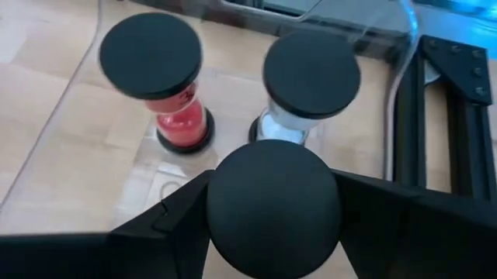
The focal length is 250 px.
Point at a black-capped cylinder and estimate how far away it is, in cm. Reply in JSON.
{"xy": [271, 208], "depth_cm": 8.2}
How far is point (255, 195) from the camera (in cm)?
8.3
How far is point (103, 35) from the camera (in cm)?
24.0
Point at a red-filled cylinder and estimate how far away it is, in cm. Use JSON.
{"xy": [159, 86], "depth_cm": 11.0}
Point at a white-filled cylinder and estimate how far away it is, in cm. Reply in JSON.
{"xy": [310, 86], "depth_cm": 11.3}
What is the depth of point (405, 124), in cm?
20.8
